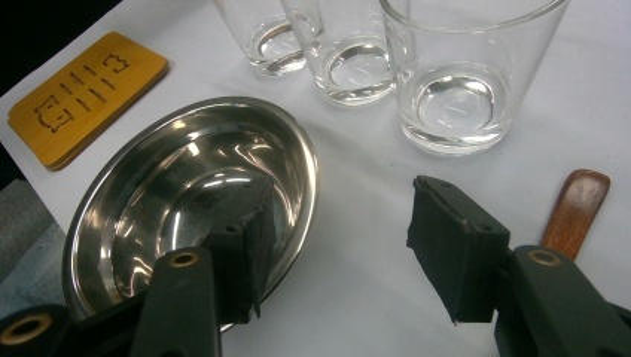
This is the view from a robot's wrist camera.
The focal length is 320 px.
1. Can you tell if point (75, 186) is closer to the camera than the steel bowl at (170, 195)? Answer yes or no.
no
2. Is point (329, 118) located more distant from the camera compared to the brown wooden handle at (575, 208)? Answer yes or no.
yes
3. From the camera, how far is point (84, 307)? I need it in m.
0.136
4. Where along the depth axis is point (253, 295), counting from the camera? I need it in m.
0.075
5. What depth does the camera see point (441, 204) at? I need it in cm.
8.6
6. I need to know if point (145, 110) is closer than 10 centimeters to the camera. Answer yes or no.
no
